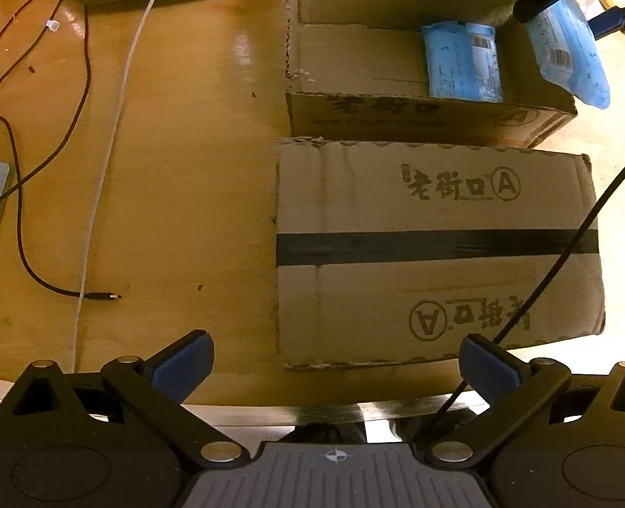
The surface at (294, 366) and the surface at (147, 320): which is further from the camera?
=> surface at (147, 320)
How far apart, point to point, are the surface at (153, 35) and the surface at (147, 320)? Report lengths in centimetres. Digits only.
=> 28.1
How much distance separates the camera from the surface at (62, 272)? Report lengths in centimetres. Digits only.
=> 29.8
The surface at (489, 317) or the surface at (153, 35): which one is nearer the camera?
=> surface at (489, 317)
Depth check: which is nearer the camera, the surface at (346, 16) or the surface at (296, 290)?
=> surface at (296, 290)
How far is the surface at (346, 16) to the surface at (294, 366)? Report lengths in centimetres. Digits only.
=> 31.4
